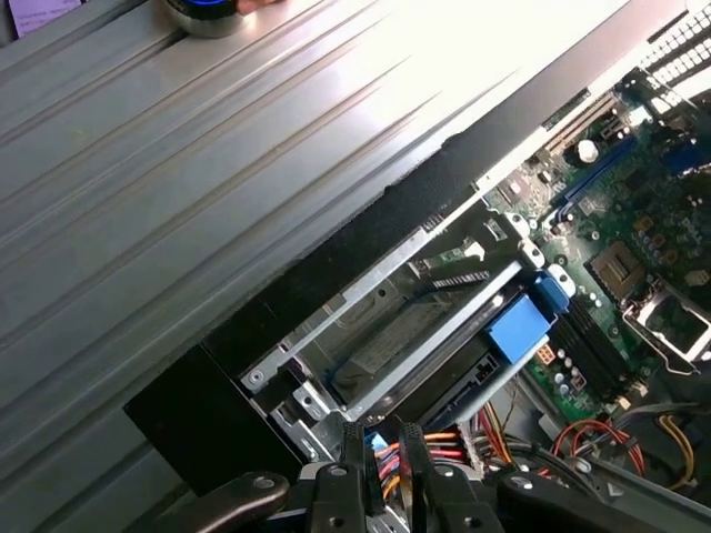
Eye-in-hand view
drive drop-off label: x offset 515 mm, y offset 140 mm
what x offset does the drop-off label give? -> The x offset is 515 mm.
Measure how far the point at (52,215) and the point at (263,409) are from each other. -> 0.260 metres
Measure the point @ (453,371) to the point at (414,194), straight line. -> 0.081 metres
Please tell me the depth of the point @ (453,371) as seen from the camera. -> 0.199 metres
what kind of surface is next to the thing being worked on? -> It's a grey surface with long parallel grooves.
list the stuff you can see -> An open computer case, a green circuit board, metal drive bays, blue plastic parts, coloured wires, a black gripper, a purple piece at the corner and part of a round metallic object with a blue top.
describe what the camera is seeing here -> A black gripper is over an open desktop computer case, with a green circuit board, metal drive bays, blue plastic parts and bundled wires visible inside.
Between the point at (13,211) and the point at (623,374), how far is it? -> 0.489 metres
